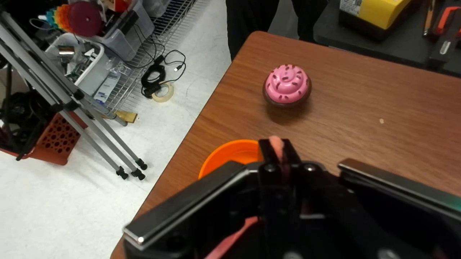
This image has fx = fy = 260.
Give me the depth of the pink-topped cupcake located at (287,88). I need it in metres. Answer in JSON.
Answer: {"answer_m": 0.261}
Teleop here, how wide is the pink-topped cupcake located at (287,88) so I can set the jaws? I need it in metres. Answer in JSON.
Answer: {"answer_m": 0.047}
